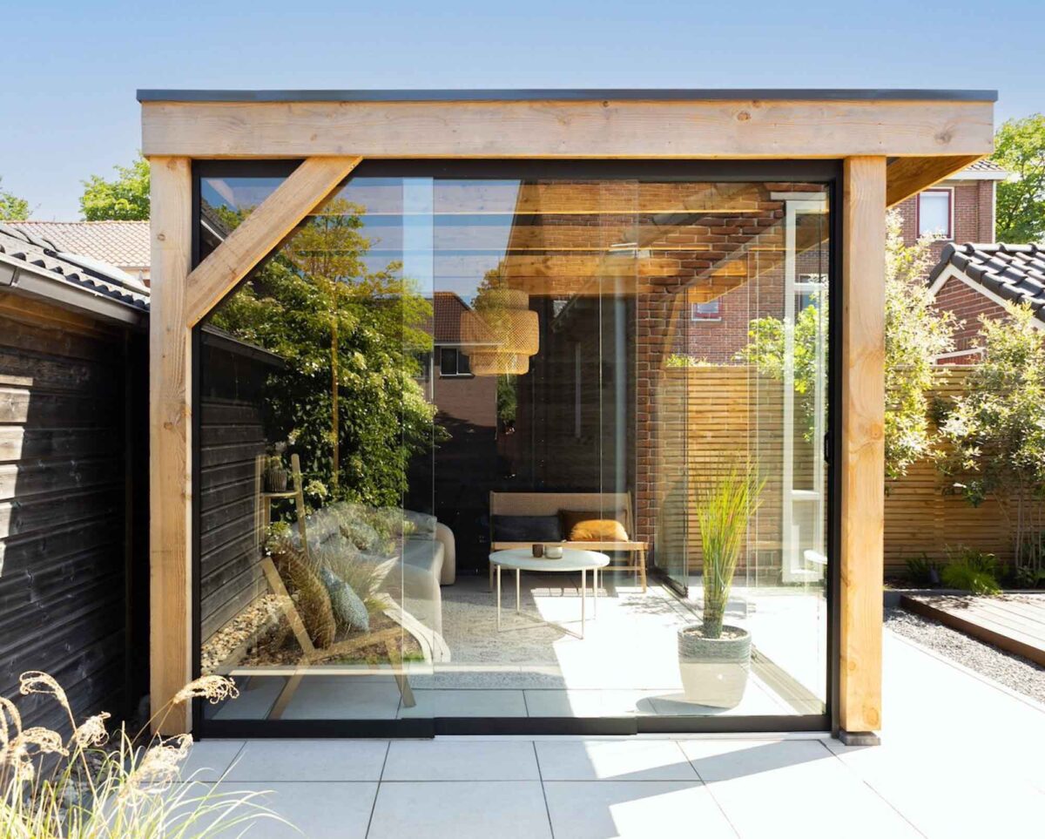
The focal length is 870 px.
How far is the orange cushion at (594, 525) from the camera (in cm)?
415.2
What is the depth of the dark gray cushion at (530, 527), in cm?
420.7
